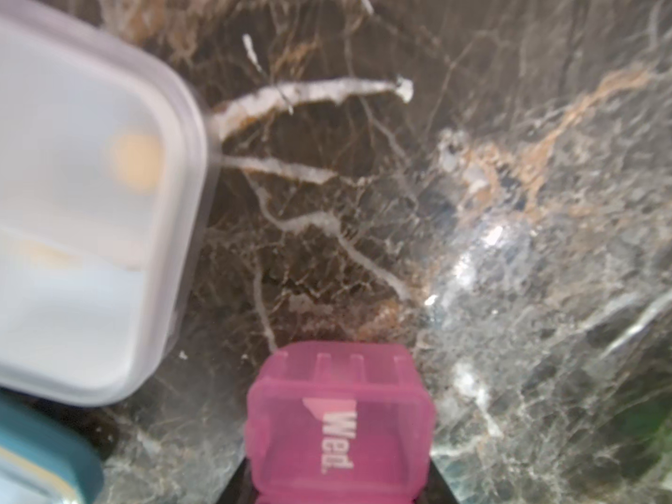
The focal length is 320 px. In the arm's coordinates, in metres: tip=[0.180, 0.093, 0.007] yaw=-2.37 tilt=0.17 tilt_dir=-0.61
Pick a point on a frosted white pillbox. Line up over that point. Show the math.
Frosted white pillbox: at (33, 195)
Spot straight below the gripper: (339, 450)
Error right in the picture ~ -0.055 m
Error up in the picture ~ 0.073 m
Picture right, in the arm's axes = (cos(yaw), sin(yaw)) = (cos(-2.37), sin(-2.37)) = (-0.717, -0.697)
Picture up, in the arm's axes = (-sin(yaw), cos(yaw)) = (0.697, -0.717)
Move = error right * picture right + error up * picture up = -0.055 * (-0.717, -0.697) + 0.073 * (0.697, -0.717) = (0.090, -0.014) m
Target = tip + move = (0.180, 0.093) + (0.090, -0.014) = (0.270, 0.079) m
Distance to move = sqrt(0.090**2 + (-0.014)**2) = 0.091 m
Lined up to begin with (within 0.02 m)? 0.091 >= 0.02, so no
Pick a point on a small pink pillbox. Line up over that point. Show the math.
Small pink pillbox: at (339, 418)
Spot straight below the gripper: (339, 450)
Error right in the picture ~ 0.001 m
Error up in the picture ~ 0.030 m
Picture right, in the arm's axes = (cos(yaw), sin(yaw)) = (cos(-2.37), sin(-2.37)) = (-0.717, -0.697)
Picture up, in the arm's axes = (-sin(yaw), cos(yaw)) = (0.697, -0.717)
Move = error right * picture right + error up * picture up = 0.001 * (-0.717, -0.697) + 0.030 * (0.697, -0.717) = (0.020, -0.022) m
Target = tip + move = (0.180, 0.093) + (0.020, -0.022) = (0.200, 0.071) m
Distance to move = sqrt(0.020**2 + (-0.022)**2) = 0.030 m
Lined up to begin with (within 0.02 m)? 0.030 >= 0.02, so no
